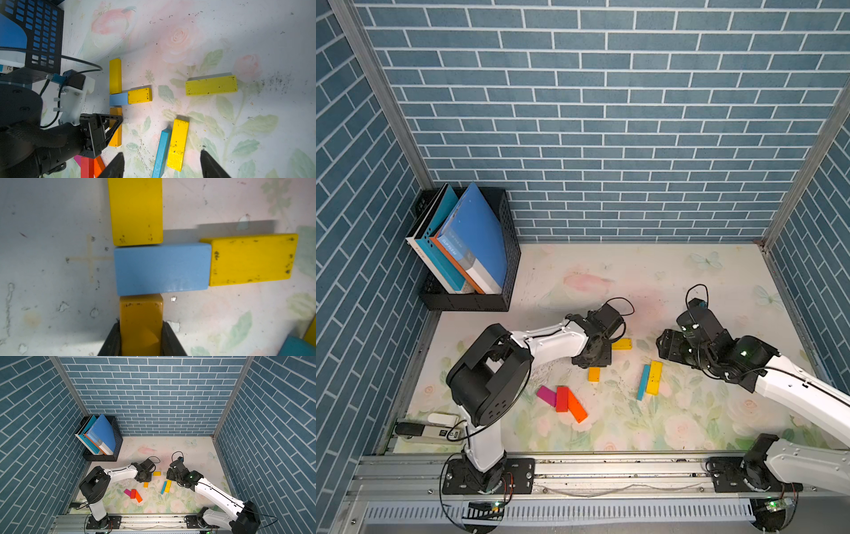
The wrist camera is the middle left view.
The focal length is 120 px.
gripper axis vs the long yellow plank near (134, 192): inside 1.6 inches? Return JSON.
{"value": false}

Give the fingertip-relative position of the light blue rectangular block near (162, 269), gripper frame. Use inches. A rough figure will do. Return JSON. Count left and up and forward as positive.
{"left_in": -1, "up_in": 2, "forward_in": 0}

